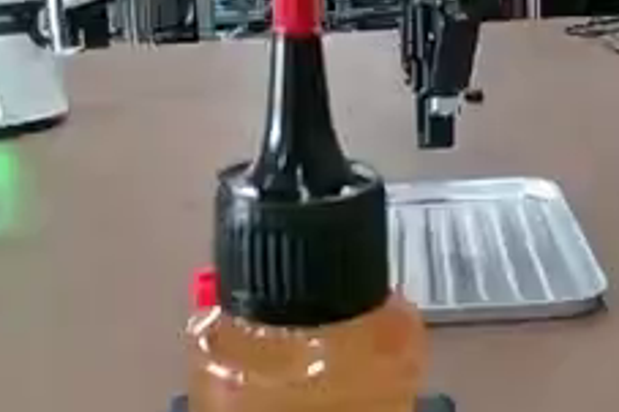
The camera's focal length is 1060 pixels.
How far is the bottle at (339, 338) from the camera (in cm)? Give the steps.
Real size ≈ 2.9 cm
Edges: (189, 338), (424, 338)
Apparent size = 424 - 189 = 235 px
Depth = focal length × real size / apparent size = 1060 × 2.9 / 235 = 13.1 cm
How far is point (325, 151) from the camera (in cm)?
12.7
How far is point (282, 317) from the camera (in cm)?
12.3
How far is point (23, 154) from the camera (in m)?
1.130
